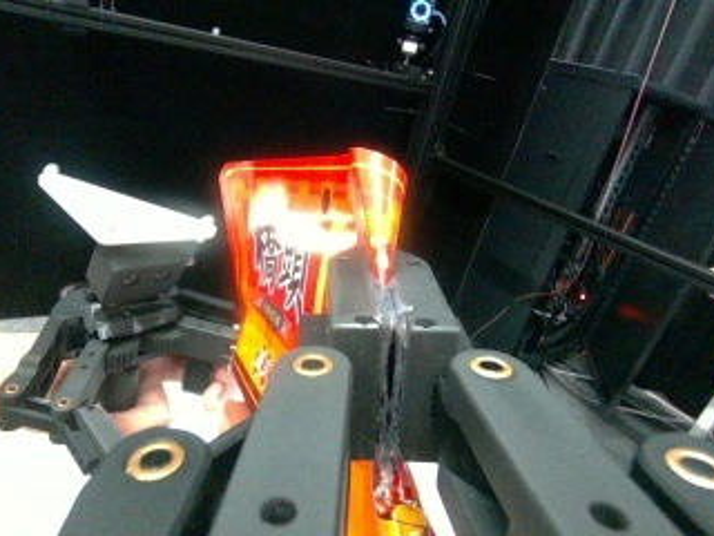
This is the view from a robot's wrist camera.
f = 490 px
Which sits closer to the camera, the spot at pixel (661, 99) or the spot at pixel (264, 25), in this frame?
[A] the spot at pixel (661, 99)
[B] the spot at pixel (264, 25)
Answer:
[B]
what is distance of the spot at pixel (458, 228) to the camera
[A] 1.69m
[B] 3.65m
[C] 2.48m
Answer:
[A]
How far into the scene is the spot at pixel (695, 110), counting from the camera?
[A] 0.98m
[B] 1.69m
Answer:
[B]
